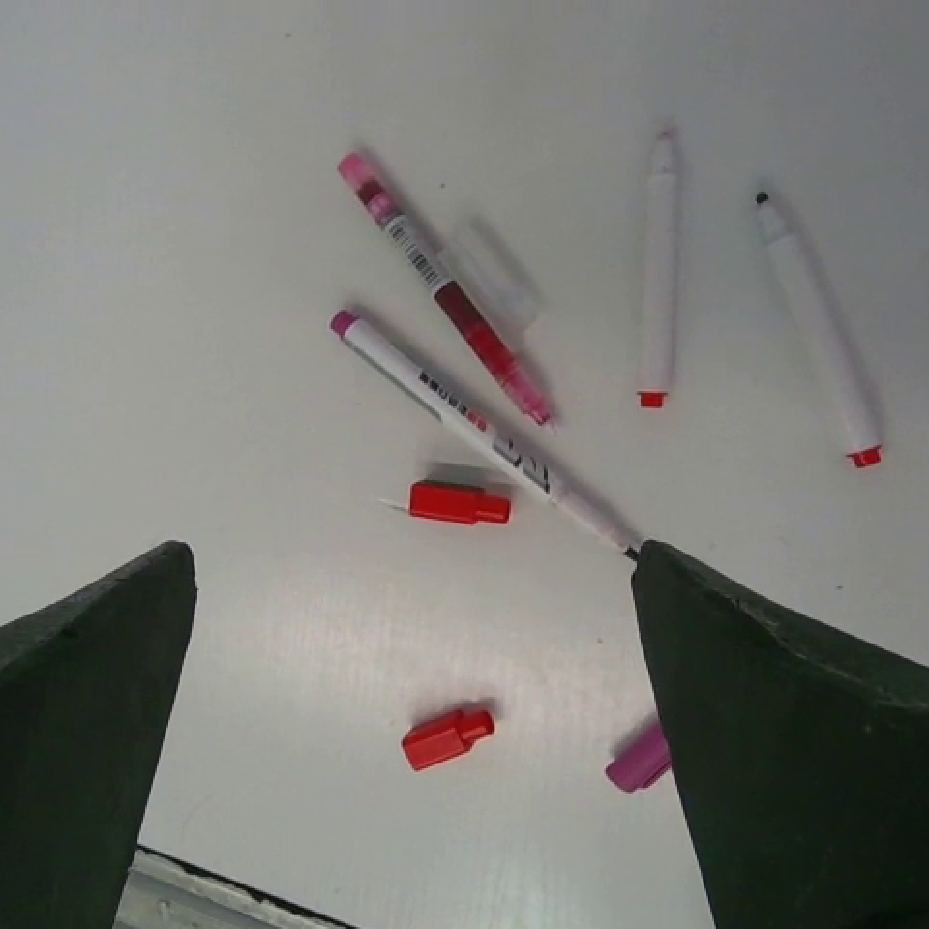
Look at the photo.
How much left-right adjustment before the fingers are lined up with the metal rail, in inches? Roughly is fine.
Roughly 4in left.
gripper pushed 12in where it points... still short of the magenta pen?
No
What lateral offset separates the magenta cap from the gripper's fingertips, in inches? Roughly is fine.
About 3in right.
